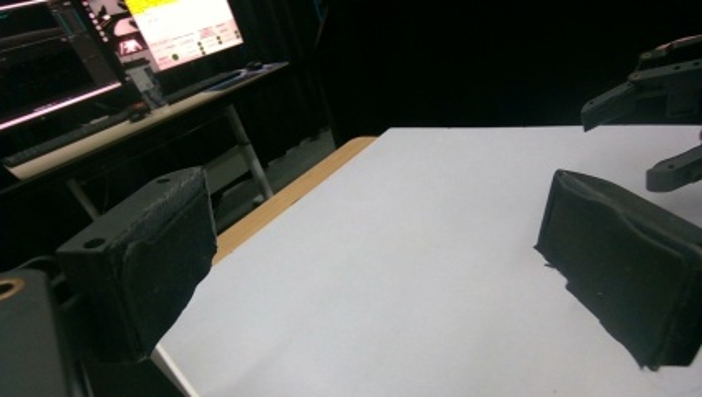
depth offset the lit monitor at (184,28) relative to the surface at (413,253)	1.21 metres
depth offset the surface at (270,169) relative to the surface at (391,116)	0.87 metres
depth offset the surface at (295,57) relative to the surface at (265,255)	2.05 metres
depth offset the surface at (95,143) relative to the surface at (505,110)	-0.18 metres
